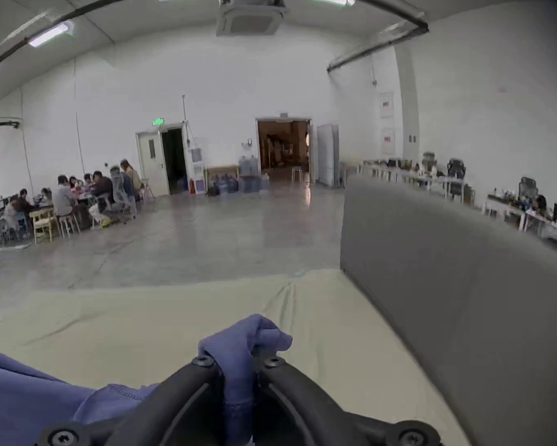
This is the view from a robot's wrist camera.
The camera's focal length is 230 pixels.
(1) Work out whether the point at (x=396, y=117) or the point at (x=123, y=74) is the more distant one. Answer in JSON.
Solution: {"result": "point at (x=396, y=117)"}
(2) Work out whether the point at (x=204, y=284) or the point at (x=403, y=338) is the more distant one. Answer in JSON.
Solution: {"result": "point at (x=204, y=284)"}
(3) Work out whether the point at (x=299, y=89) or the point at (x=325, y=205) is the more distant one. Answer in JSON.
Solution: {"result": "point at (x=299, y=89)"}
